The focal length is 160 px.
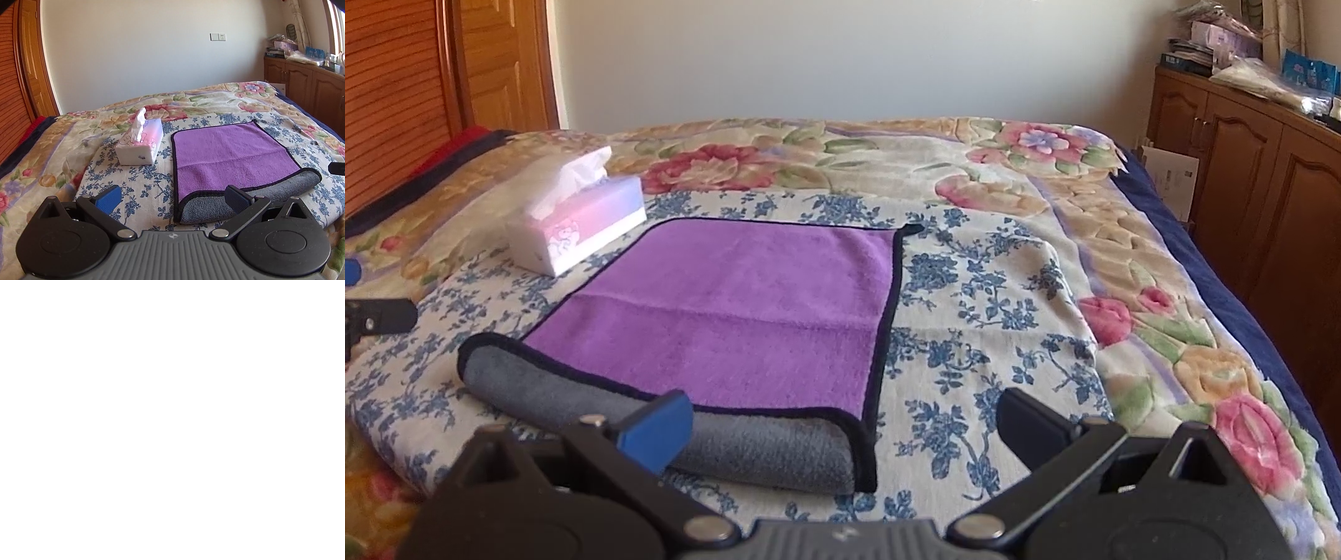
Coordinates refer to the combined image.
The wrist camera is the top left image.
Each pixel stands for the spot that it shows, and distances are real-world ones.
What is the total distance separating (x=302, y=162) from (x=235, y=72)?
1.557 m

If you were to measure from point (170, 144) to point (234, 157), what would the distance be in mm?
177

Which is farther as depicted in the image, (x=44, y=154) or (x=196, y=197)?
(x=44, y=154)

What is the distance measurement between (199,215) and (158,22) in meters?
1.650

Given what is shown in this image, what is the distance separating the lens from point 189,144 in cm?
41.3

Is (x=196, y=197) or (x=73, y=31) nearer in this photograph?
(x=196, y=197)

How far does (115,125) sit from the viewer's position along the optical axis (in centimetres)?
66.5

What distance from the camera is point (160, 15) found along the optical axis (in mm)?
1146

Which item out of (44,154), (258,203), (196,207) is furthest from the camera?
(44,154)

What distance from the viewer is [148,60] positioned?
140.0 centimetres

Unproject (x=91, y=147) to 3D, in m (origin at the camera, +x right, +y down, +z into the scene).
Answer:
(-0.292, -0.007, 0.520)

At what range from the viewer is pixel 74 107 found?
154.7 cm

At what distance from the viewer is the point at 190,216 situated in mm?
214

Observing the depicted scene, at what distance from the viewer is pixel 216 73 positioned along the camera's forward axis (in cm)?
152.6

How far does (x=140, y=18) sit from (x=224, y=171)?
1.607 m

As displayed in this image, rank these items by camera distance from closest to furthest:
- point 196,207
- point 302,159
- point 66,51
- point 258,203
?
point 258,203 → point 196,207 → point 302,159 → point 66,51

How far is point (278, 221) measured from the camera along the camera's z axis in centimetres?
6.0

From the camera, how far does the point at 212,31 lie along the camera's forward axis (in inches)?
50.06

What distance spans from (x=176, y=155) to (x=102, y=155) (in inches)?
8.64

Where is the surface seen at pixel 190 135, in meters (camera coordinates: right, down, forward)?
(0.047, -0.040, 0.456)

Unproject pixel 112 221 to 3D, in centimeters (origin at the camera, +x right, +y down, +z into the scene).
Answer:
(-3.0, 3.6, 6.9)

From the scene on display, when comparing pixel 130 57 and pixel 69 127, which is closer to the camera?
pixel 69 127

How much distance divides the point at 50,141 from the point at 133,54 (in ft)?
4.019
